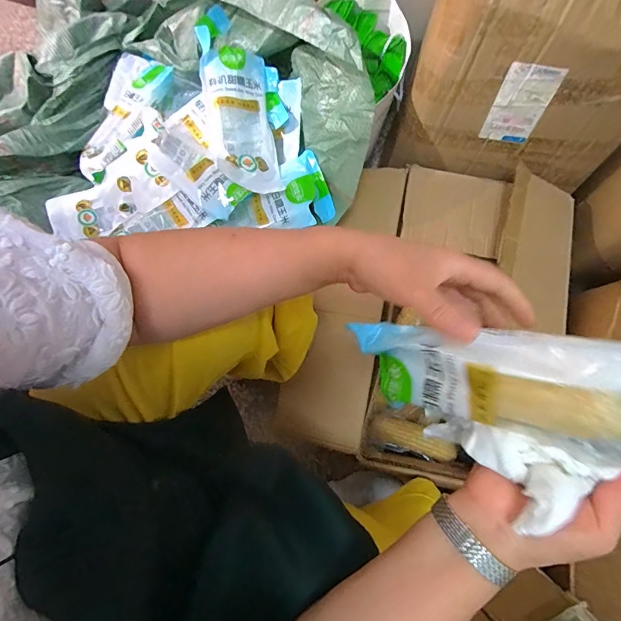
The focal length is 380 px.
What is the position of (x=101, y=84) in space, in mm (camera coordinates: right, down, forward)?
(-448, -483, 813)

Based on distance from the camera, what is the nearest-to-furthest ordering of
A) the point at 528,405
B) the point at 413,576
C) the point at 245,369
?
the point at 528,405 → the point at 413,576 → the point at 245,369

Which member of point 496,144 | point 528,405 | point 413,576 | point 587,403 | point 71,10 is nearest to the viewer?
point 587,403

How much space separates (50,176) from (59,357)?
71.5 cm

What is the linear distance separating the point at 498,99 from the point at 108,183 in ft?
2.248

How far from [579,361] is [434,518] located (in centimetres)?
14.8

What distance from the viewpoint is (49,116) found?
795 mm

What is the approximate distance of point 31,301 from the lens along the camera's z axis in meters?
0.227

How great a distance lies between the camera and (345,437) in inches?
24.67

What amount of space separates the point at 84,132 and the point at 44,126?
8.4cm

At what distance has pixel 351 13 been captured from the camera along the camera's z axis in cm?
69.3

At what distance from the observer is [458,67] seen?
55.7 cm

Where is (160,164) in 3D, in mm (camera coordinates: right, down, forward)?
(-266, -259, 675)

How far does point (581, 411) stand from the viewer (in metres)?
0.214

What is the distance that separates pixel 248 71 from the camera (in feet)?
2.134

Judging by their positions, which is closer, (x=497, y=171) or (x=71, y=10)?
(x=497, y=171)

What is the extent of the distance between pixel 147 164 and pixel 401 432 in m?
0.668

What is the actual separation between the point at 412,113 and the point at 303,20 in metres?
0.233

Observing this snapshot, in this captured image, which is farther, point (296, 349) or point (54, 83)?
point (54, 83)

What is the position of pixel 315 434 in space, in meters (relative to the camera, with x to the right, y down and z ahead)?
(0.008, 0.208, 0.635)

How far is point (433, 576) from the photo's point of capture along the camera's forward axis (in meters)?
0.256

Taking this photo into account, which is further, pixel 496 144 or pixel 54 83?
pixel 54 83

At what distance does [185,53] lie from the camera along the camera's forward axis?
75.9 centimetres
